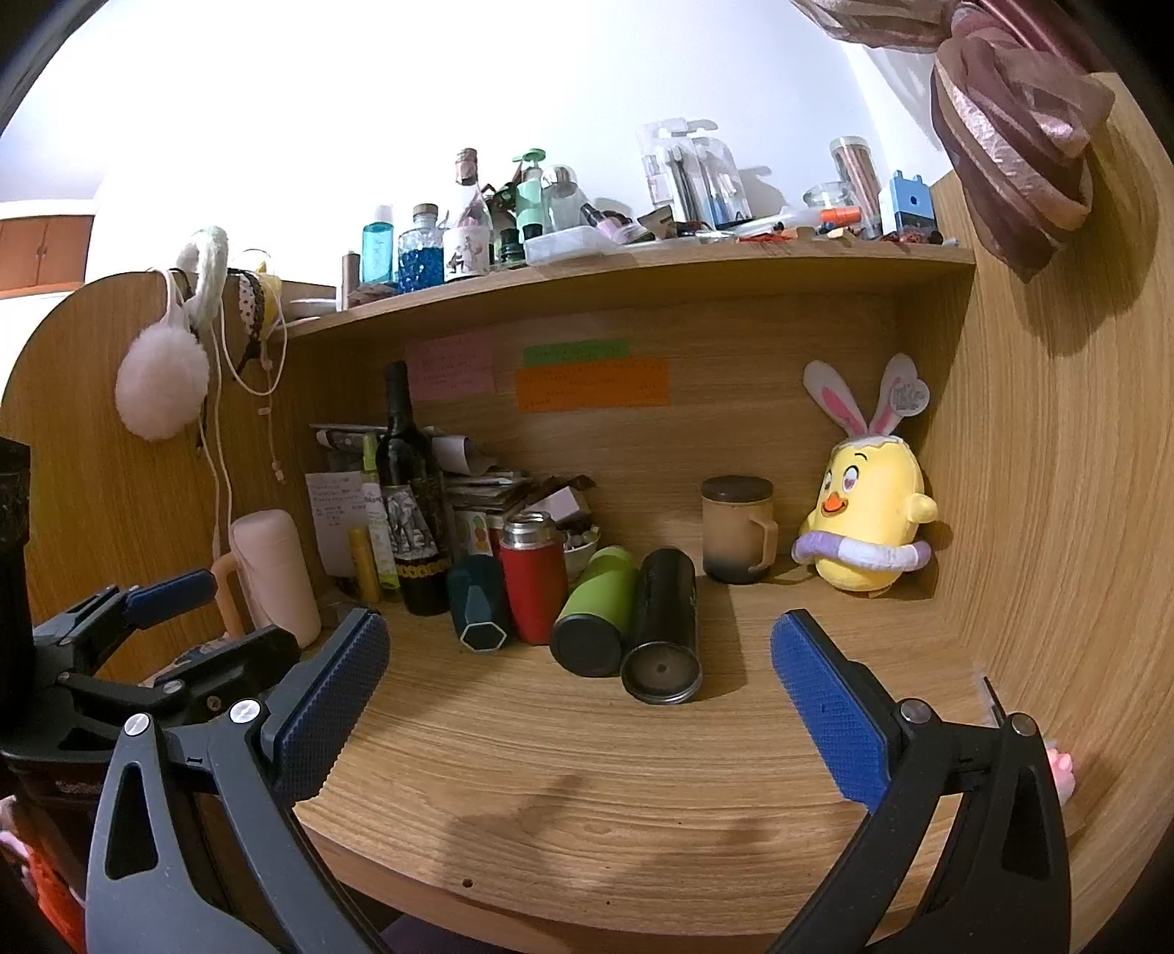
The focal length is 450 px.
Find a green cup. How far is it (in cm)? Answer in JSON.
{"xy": [596, 620], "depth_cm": 36.4}
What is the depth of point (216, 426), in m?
0.38
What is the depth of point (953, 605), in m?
0.34
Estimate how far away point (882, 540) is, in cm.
38.5
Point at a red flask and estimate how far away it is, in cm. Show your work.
Position in the image: (534, 576)
Opposite edges: (525, 512), (545, 644)
Size in the image = sqrt((545 - 525)**2 + (644 - 512)**2) = 134 px
True size ~ 13.4 cm
Distance = focal length * true size / size in the image = 450 * 13.4 / 134 = 45.0 cm
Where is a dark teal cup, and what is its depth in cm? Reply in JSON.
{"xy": [479, 605], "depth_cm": 42.7}
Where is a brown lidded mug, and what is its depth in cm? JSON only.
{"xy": [736, 528], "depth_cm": 49.7}
